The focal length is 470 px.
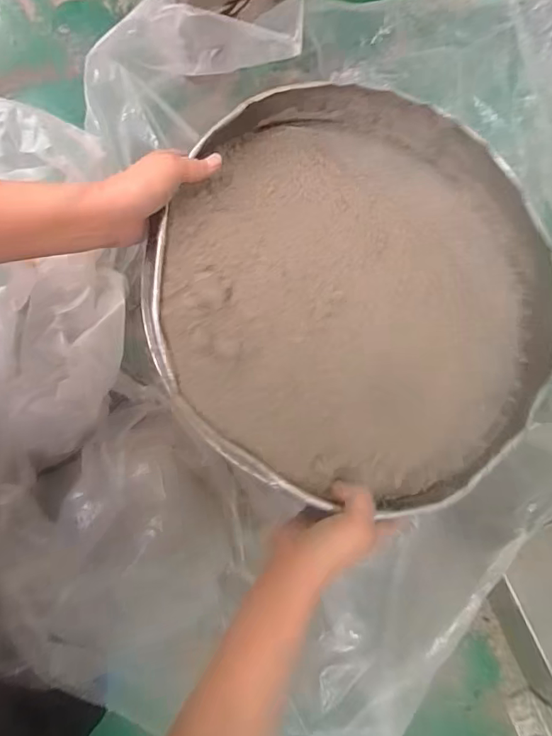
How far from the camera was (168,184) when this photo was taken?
0.371 metres

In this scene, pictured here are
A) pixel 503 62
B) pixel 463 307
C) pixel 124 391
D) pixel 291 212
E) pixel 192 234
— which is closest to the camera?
pixel 192 234

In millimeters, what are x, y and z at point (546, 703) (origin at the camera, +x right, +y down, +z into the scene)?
(307, 382, 592)

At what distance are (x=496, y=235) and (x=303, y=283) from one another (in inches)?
9.84

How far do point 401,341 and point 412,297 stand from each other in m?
0.048

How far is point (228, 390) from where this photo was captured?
391 mm

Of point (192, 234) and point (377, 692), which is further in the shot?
point (377, 692)

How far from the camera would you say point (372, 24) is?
64.3cm

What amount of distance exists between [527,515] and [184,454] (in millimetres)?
374

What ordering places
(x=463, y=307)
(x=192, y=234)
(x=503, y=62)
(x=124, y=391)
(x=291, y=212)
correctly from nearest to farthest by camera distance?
(x=192, y=234) < (x=291, y=212) < (x=463, y=307) < (x=124, y=391) < (x=503, y=62)

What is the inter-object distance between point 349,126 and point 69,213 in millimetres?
331

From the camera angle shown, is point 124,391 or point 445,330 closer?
point 445,330

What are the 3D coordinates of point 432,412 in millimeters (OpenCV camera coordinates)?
(146, 40, 460)

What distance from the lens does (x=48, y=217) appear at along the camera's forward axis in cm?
33.8

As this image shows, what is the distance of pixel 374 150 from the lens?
524 millimetres

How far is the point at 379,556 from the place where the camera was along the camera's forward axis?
602 mm

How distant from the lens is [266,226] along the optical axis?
1.435ft

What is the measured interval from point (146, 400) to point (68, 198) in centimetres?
28.7

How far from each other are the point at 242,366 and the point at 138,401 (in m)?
0.226

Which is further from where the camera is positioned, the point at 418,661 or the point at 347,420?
the point at 418,661

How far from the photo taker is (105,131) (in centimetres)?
53.4

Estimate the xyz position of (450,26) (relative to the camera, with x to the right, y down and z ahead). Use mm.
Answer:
(249, -492, 671)

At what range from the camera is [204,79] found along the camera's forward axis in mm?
637
